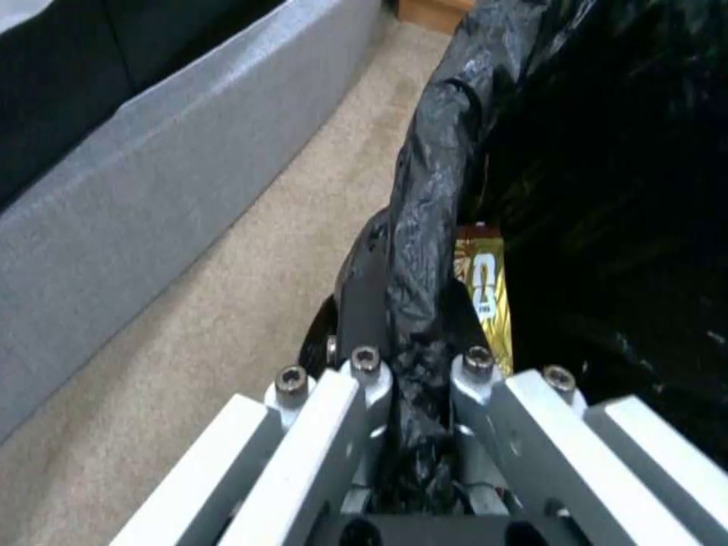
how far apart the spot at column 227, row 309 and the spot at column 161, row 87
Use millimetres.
~213 mm
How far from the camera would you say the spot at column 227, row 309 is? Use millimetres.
That's 494 mm.
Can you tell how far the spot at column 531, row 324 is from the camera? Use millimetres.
Looks like 260 mm.
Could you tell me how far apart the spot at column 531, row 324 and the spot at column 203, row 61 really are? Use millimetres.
Just about 413 mm.
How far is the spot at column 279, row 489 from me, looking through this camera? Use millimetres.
Depth: 65 mm.
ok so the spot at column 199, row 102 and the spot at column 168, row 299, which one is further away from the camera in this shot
I'd go with the spot at column 168, row 299.
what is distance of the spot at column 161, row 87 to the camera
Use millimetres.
Depth: 402 mm.
